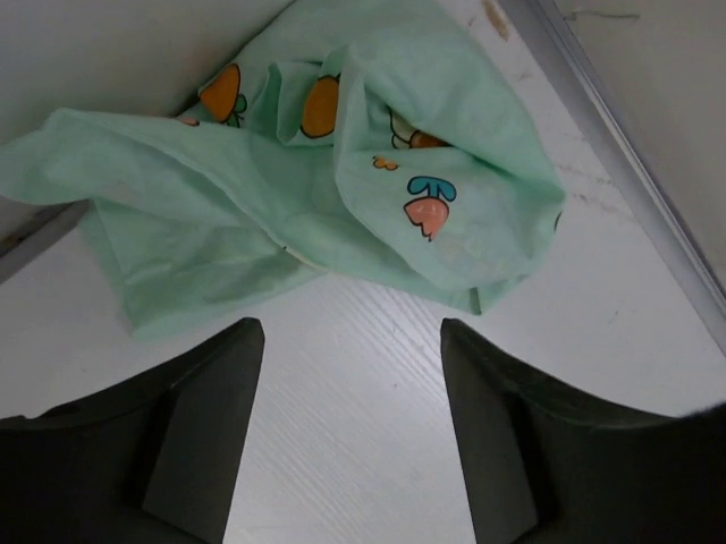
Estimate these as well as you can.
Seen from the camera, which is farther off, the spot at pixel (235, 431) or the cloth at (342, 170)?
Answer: I'd go with the cloth at (342, 170).
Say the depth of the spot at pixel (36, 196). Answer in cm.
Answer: Somewhere near 19.5 centimeters.
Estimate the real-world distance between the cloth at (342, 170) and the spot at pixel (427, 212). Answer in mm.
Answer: 46 millimeters
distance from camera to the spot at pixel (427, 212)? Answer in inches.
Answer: Somewhere near 8.5 inches.
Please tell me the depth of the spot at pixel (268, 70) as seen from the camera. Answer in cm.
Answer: It's 22.1 centimeters away.
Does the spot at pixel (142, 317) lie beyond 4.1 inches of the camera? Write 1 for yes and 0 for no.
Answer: 1
